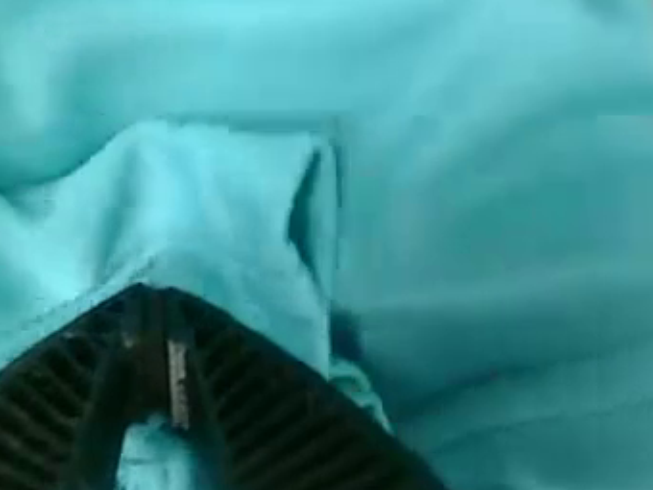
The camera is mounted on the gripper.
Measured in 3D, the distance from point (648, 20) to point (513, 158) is 0.024 m.
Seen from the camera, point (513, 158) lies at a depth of 0.127 m.
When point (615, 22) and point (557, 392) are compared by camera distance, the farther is point (557, 392).
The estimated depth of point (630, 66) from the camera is 0.119 m.
